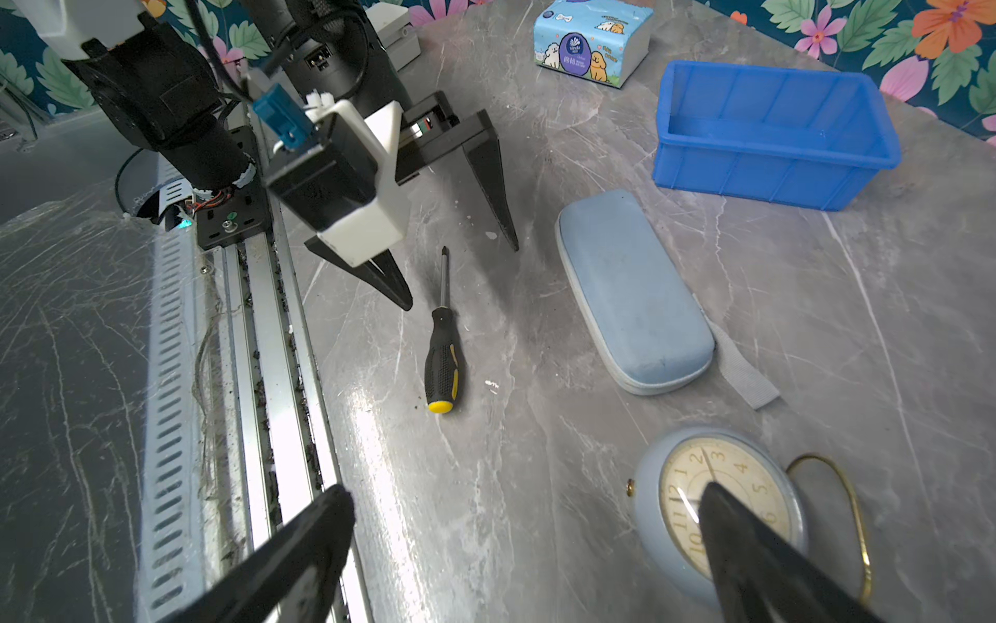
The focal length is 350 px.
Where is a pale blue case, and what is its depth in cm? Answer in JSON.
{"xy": [645, 319], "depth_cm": 25.6}
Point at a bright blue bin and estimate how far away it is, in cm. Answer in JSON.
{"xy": [814, 159], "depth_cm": 30.3}
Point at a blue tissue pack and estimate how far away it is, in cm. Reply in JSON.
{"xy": [589, 35], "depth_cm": 44.9}
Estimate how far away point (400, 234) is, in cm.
14.8
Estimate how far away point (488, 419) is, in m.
0.266
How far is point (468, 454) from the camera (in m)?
0.254
